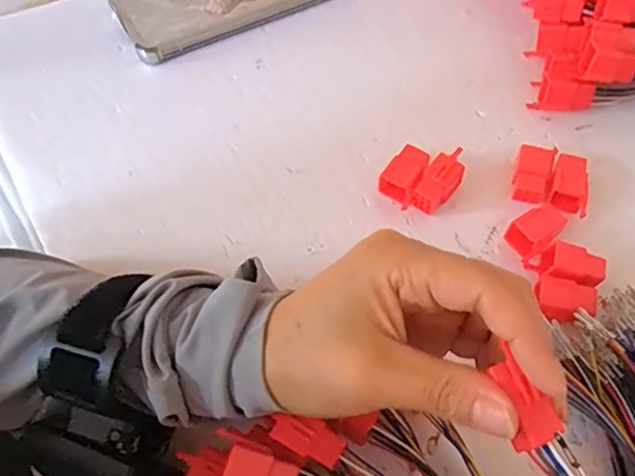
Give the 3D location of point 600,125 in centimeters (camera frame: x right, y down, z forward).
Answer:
(18.1, -7.2, 36.1)

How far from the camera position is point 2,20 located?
44.4cm

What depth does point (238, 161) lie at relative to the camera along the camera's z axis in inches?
14.34

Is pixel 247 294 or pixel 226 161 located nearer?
pixel 247 294

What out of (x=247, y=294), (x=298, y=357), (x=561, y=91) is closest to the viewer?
(x=298, y=357)

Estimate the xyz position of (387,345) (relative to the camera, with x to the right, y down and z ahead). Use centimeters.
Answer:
(2.5, 3.8, 20.0)

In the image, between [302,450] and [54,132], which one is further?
[54,132]

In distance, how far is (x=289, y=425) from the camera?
0.244 meters

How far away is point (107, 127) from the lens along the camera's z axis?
38.2 cm

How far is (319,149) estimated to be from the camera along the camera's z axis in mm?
365

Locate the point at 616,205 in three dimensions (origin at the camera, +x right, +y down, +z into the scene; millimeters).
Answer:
(177, -20, 331)

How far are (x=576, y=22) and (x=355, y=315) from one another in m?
0.279

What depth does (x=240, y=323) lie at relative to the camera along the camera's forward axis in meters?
0.229

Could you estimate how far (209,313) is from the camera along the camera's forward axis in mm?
234

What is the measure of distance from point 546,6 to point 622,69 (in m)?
0.070

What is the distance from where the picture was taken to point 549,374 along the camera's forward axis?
0.177m

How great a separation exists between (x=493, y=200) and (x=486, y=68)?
4.21 inches

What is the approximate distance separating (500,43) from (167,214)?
253mm

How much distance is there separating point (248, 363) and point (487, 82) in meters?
0.263

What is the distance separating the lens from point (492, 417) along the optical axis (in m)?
0.182

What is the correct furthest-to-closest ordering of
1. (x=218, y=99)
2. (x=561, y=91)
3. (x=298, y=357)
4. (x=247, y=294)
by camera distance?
(x=218, y=99), (x=561, y=91), (x=247, y=294), (x=298, y=357)

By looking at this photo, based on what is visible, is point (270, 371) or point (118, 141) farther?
point (118, 141)

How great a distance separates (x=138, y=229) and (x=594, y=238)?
0.259m
